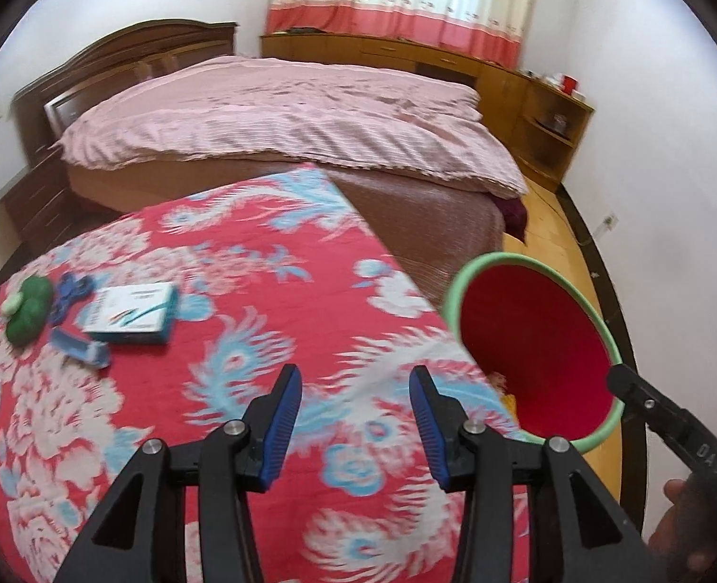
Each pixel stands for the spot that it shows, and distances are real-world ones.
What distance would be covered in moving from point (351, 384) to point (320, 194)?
0.24 meters

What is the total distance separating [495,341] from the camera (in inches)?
15.99

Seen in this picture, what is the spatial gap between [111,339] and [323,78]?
59.85 inches

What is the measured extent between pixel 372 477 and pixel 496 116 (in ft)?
9.25

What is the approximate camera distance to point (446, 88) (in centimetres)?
129.7

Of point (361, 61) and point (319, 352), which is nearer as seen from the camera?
point (319, 352)

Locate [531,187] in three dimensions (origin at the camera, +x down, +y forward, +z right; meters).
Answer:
(-0.786, 1.810, 1.291)

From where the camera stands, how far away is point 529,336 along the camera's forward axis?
1.237 feet

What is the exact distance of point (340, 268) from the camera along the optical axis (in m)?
0.26

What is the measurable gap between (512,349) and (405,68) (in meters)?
2.79

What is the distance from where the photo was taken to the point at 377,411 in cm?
17.8

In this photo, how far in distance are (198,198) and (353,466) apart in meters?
0.34

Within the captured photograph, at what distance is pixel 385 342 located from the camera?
0.21 meters

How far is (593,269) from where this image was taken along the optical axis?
1204 mm

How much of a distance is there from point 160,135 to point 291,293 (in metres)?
0.89

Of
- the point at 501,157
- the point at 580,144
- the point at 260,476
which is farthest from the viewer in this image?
the point at 580,144

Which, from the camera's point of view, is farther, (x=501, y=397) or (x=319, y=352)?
(x=501, y=397)

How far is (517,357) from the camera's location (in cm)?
40.6

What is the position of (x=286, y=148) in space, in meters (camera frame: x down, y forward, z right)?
(-0.340, 0.619, -0.171)

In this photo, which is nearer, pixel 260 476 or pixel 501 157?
pixel 260 476

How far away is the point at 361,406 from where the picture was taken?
18.0 centimetres

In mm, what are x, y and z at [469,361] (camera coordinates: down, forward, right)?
(53, 208, 85)

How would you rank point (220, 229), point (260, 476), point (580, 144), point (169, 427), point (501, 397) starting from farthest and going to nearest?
1. point (580, 144)
2. point (501, 397)
3. point (220, 229)
4. point (169, 427)
5. point (260, 476)
